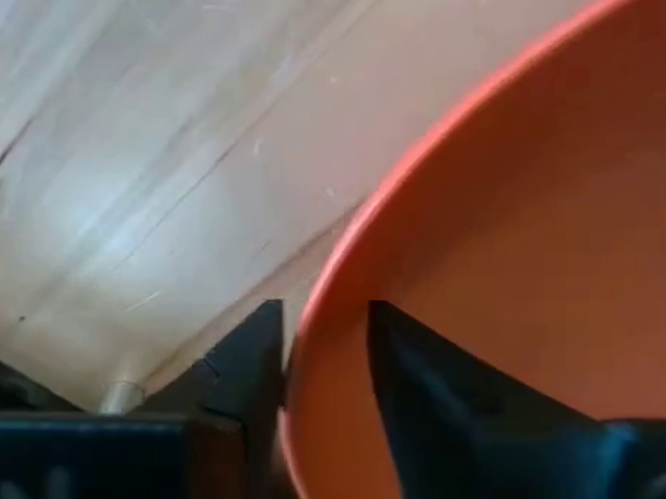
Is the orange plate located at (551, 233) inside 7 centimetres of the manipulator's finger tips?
yes
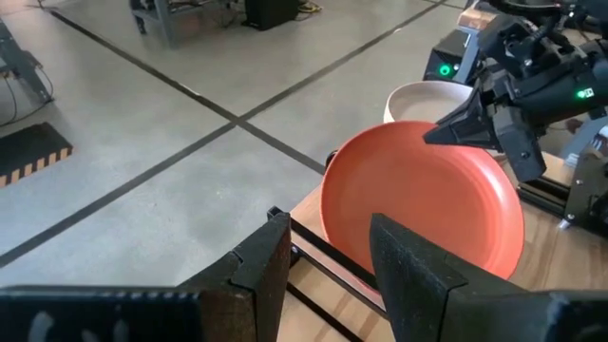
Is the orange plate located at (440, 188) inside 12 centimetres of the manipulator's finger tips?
no
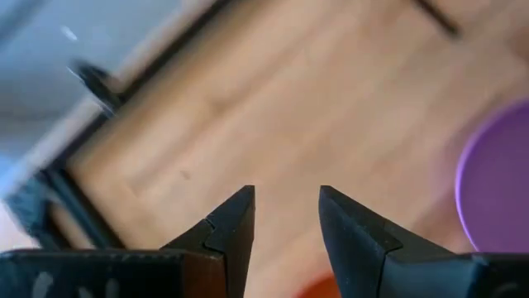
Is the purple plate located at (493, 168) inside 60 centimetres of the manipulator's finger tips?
yes
